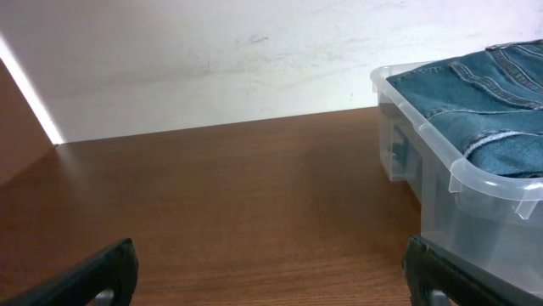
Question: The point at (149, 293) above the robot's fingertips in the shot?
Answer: No.

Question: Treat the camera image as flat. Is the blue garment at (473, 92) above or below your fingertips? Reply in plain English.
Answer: In the camera image, the blue garment at (473, 92) is above the fingertips.

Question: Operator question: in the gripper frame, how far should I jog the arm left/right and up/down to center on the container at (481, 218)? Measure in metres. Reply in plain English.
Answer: The alignment correction needed for the container at (481, 218) in the end effector's frame is 0.145 metres right and 0.051 metres down.

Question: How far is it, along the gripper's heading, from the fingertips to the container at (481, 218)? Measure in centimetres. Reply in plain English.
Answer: Moving straight along its axis, the tool tip reaches the level of the container at (481, 218) after 7.9 centimetres.

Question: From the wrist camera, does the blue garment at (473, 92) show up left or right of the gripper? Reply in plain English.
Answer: Relative to the gripper, the blue garment at (473, 92) is on the right.

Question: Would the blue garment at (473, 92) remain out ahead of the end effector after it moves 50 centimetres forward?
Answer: No.

